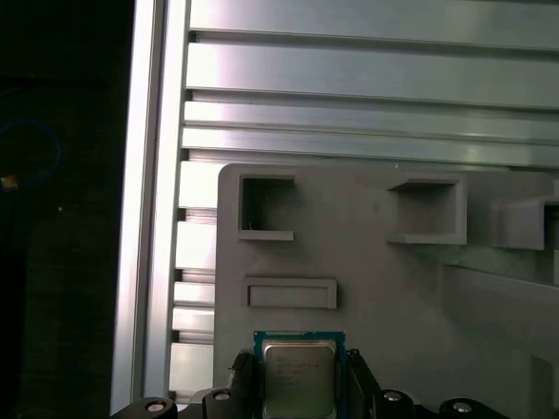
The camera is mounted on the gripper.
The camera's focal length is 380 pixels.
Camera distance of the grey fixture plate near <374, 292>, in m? The distance between the lens and the grey fixture plate near <374, 292> is 0.237 metres.
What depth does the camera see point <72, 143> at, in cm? Point <72, 143> appears at a camera distance of 109.9 centimetres.
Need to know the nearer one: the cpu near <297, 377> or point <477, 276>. Between the cpu near <297, 377> and point <477, 276>, the lens is nearest to the cpu near <297, 377>.
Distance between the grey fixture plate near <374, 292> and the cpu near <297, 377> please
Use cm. The Euclidean distance from the grey fixture plate near <374, 292> to the cpu near <297, 377> measures 11.1 centimetres.
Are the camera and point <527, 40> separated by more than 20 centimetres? yes
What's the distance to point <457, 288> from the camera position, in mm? The distance between the lens and point <457, 288> is 216 millimetres.
